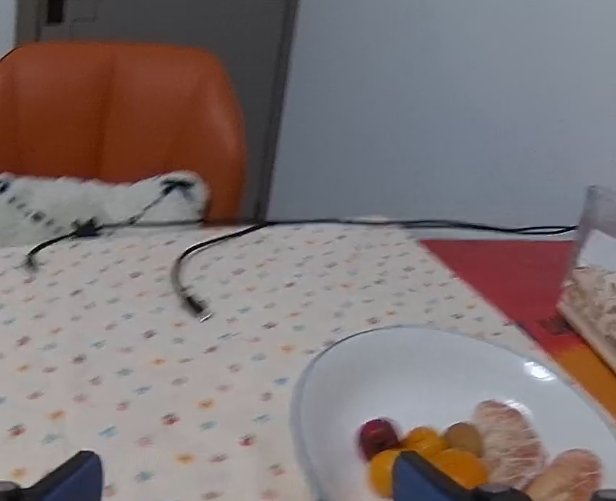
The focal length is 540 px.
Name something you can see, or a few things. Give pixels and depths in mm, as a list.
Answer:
- orange chair (100, 135): 831 mm
- white cushion (51, 212): 713 mm

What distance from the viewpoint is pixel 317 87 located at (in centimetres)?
166.5

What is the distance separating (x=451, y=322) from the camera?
462 millimetres

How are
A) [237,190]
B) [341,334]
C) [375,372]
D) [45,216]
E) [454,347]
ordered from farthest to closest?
[237,190] > [45,216] > [341,334] > [454,347] > [375,372]

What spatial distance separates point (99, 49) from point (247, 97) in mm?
996

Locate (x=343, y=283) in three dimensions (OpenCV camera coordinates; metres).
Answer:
(0.032, 0.029, 0.486)

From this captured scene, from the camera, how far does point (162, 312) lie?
15.56 inches

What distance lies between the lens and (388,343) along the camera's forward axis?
0.345 m

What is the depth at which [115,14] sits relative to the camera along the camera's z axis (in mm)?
1463

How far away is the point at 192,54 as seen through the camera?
83.6cm

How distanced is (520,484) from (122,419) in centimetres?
22.5

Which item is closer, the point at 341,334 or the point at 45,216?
the point at 341,334

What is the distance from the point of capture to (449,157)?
1.220 metres

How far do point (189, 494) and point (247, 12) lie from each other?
1.690 meters

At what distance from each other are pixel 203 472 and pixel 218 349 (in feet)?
0.361

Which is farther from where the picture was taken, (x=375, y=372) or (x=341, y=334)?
(x=341, y=334)

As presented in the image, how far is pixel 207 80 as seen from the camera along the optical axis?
0.814m

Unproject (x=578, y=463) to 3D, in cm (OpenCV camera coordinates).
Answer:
(15.9, 11.5, 26.7)
